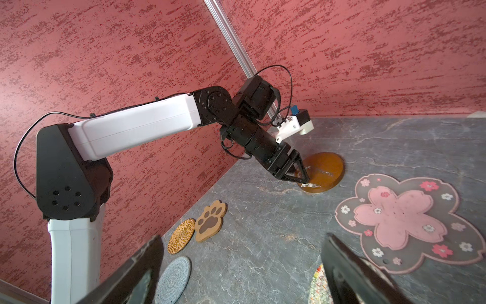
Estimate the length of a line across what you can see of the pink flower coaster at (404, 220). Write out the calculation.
True size ~ 12.2 cm
Edge pixels: (403, 181), (416, 268)
Apparent size = sqrt((416 - 403)**2 + (268 - 181)**2) = 88 px
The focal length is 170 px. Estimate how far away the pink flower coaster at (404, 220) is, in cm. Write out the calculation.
Depth = focal length * true size / apparent size = 170 * 12.2 / 88 = 23.6 cm
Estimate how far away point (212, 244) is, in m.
0.436
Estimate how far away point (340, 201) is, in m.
0.322
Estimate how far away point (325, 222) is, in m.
0.311
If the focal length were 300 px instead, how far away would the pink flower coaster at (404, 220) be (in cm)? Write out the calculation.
Depth = focal length * true size / apparent size = 300 * 12.2 / 88 = 41.6 cm
